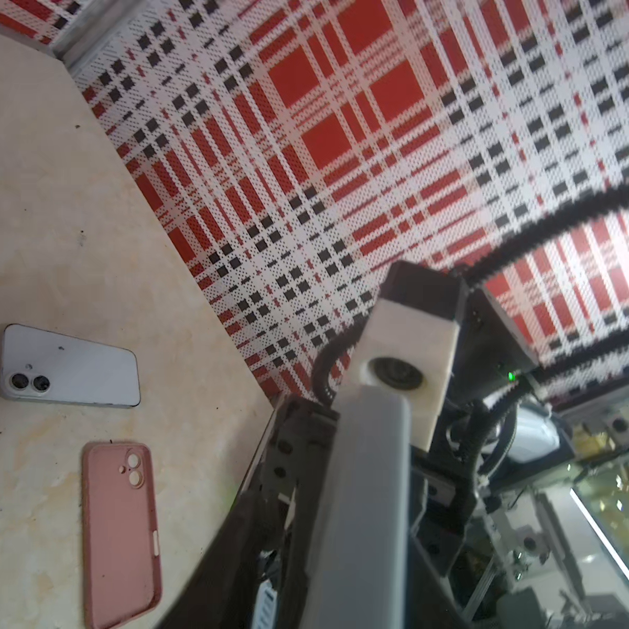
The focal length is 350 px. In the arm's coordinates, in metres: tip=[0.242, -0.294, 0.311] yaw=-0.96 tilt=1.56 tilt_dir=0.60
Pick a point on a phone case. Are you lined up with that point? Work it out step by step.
Phone case: at (118, 488)
Spot straight below the gripper: left of the image
Error right in the image ≈ 0.080 m
Error up in the image ≈ 0.188 m
Image right, in the arm's axes = (cos(yaw), sin(yaw)) = (cos(-0.96), sin(-0.96)) = (0.574, -0.819)
Image up, in the arm's axes = (-sin(yaw), cos(yaw)) = (0.819, 0.574)
Move = error right * image right + error up * image up = 0.080 * (0.574, -0.819) + 0.188 * (0.819, 0.574) = (0.200, 0.042) m
New position = tip + move = (0.242, -0.294) + (0.200, 0.042) = (0.442, -0.252) m
Distance to move = sqrt(0.200^2 + 0.042^2) = 0.204 m
Lined up (within 0.02 m)? 0.204 >= 0.02, so no
